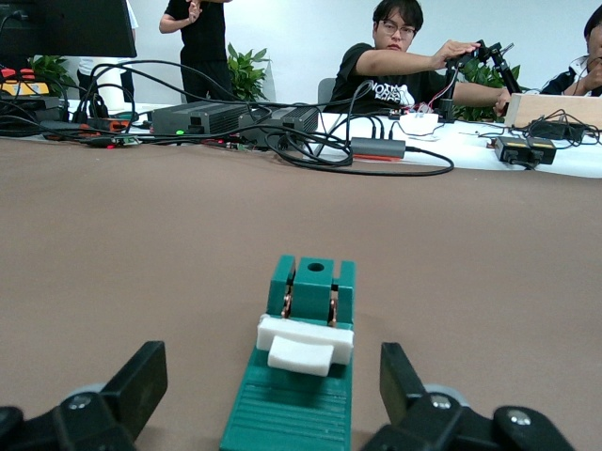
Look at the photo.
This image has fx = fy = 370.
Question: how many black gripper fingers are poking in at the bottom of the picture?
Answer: two

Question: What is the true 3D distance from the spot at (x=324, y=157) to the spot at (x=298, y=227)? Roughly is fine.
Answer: ~283 millimeters

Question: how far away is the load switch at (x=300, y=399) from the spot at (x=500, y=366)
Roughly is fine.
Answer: ~120 millimeters

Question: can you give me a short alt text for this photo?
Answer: robot gripper facing a green switch on a brown table

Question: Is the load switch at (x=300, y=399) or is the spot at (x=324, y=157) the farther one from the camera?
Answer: the spot at (x=324, y=157)

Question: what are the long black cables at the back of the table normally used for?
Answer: carrying power or data

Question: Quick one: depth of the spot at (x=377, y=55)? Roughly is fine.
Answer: ~1434 millimeters

